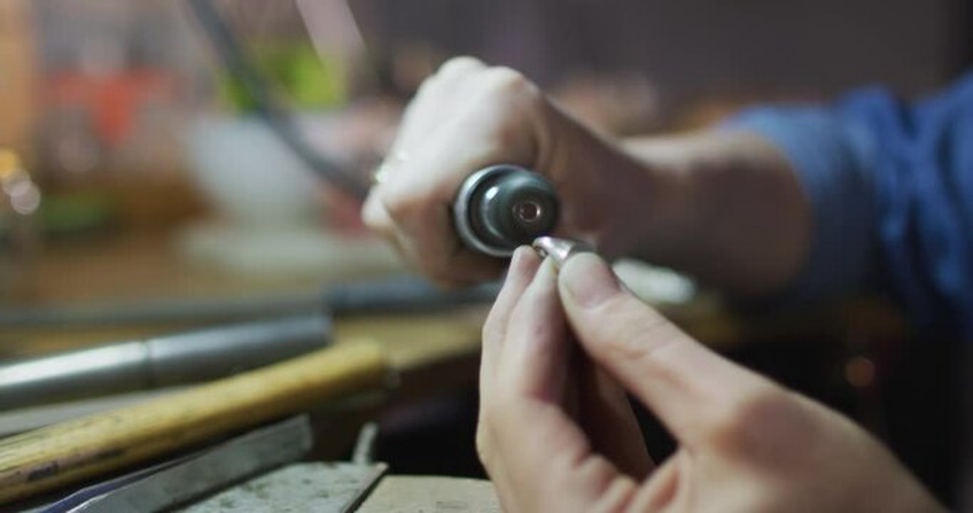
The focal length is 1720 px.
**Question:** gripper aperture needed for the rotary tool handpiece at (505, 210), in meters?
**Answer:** Close to 0.030m.

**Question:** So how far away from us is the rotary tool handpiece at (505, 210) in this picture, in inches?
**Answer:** It's 19.3in away.

